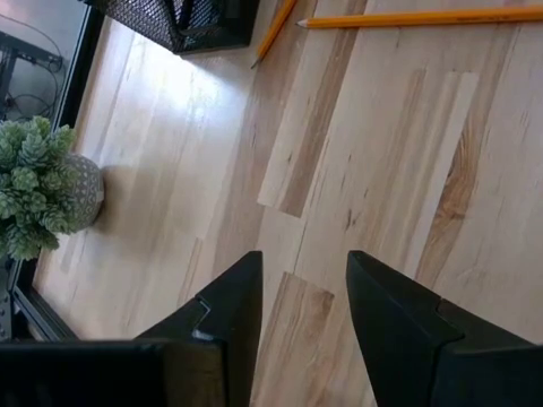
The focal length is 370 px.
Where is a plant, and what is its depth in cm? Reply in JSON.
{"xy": [10, 176], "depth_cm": 33.9}
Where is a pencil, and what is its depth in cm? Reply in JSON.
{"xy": [375, 22], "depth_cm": 24.4}
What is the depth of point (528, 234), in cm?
17.8
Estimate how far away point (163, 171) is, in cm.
36.7
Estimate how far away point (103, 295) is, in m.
0.401
